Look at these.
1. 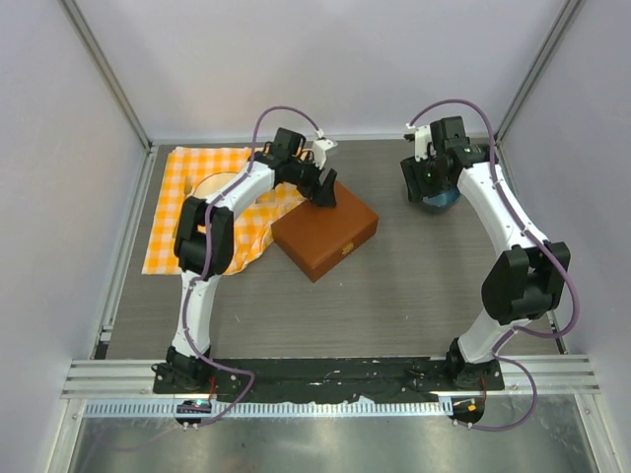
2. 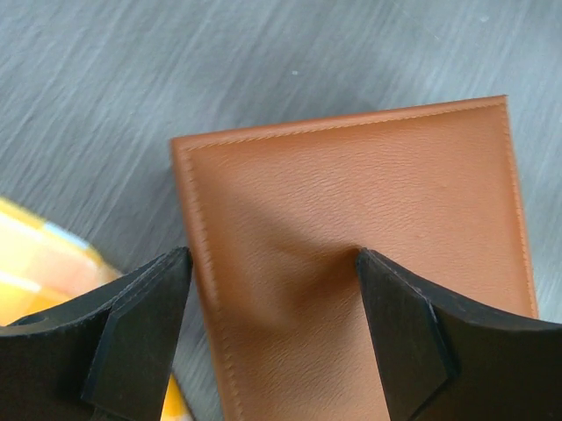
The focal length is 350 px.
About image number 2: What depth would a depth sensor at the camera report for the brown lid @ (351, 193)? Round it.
15 cm
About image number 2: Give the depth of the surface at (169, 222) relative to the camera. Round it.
21 cm
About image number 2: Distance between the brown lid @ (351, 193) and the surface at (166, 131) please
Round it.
13 cm
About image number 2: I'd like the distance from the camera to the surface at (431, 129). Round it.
16 cm
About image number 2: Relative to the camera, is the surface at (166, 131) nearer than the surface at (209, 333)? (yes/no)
no
